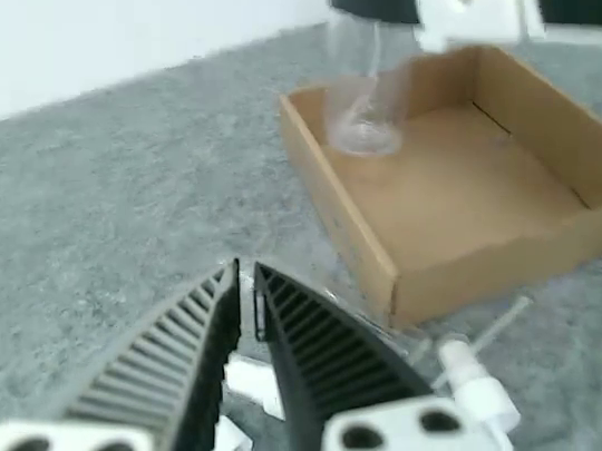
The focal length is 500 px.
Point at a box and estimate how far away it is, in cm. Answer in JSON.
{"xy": [463, 184], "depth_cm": 34.3}
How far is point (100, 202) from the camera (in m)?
0.353
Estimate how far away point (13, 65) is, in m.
0.446
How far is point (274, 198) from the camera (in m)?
0.338
